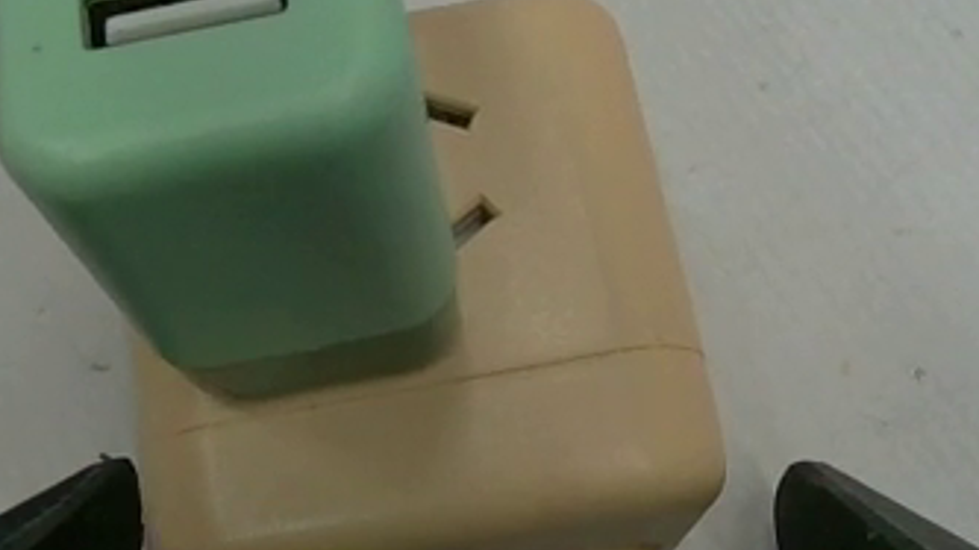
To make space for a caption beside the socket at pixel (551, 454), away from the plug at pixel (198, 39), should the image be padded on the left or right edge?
right
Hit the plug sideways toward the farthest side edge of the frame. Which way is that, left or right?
right
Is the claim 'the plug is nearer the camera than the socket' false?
no
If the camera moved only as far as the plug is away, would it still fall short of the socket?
yes
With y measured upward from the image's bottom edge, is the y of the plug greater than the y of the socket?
yes
